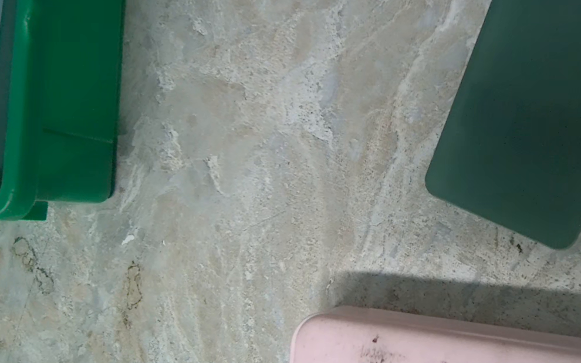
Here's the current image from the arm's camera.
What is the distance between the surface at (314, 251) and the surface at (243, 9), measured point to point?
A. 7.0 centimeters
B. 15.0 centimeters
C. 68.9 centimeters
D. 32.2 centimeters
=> B
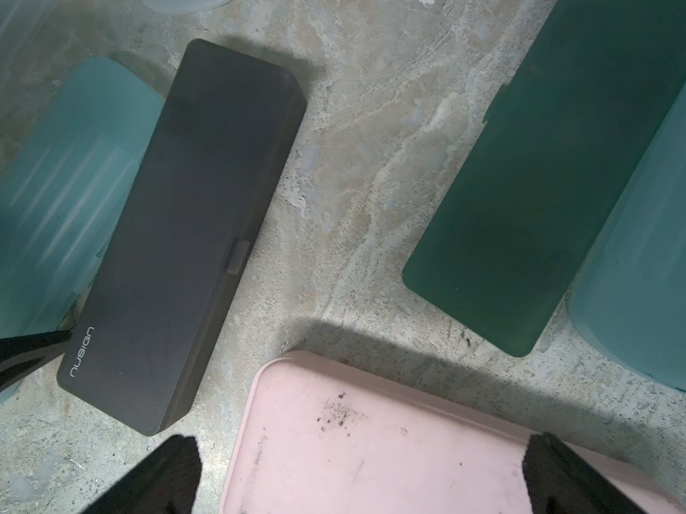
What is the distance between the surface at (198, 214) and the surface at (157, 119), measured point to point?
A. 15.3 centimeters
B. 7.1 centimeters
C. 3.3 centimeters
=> B
